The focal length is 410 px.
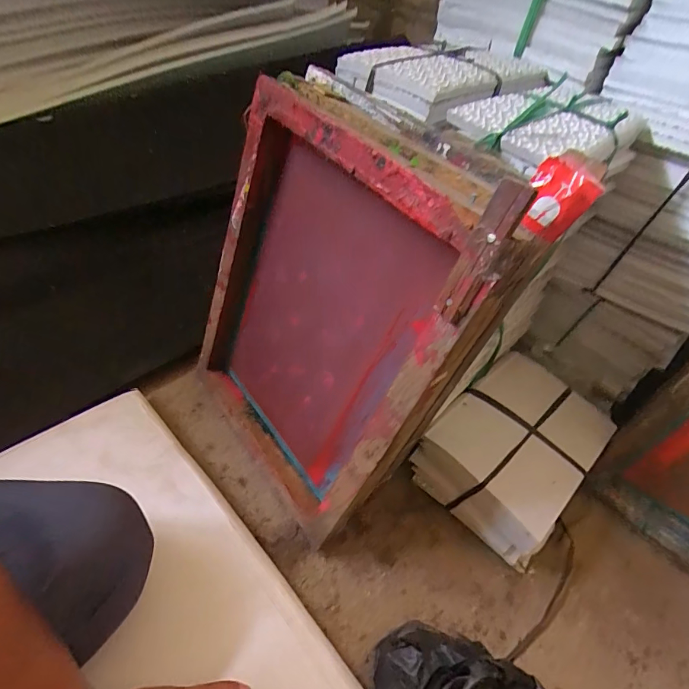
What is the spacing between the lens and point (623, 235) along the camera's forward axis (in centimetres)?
57.3

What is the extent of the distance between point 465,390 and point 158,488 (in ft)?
1.562

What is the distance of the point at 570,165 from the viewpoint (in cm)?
29.2

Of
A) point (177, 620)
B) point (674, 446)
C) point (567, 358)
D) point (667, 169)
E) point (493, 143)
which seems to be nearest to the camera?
point (493, 143)

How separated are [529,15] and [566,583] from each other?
76.3 cm

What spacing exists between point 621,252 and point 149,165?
75.2cm

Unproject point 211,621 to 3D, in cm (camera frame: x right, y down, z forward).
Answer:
(-14.8, 30.8, 45.4)

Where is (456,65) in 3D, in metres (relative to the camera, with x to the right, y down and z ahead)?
(0.129, -0.321, 0.469)

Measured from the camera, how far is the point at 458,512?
0.595 metres

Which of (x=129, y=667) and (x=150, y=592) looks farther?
(x=150, y=592)

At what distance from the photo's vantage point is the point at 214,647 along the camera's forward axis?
43.9 centimetres

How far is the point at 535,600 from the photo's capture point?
1.788 ft

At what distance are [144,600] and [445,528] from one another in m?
0.395

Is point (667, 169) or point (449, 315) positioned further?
point (667, 169)

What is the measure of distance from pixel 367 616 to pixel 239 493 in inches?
9.20

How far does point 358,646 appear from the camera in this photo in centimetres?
49.2

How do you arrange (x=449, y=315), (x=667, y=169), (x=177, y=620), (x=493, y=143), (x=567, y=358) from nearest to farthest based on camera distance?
1. (x=449, y=315)
2. (x=493, y=143)
3. (x=177, y=620)
4. (x=667, y=169)
5. (x=567, y=358)

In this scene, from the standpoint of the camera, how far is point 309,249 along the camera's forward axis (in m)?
0.527

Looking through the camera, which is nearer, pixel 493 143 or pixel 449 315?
pixel 449 315

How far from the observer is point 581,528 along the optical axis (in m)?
0.617

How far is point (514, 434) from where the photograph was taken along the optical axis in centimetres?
59.4

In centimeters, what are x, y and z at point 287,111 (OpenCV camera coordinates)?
(-5.7, -23.6, 41.3)

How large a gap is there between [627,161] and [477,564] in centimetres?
57.0
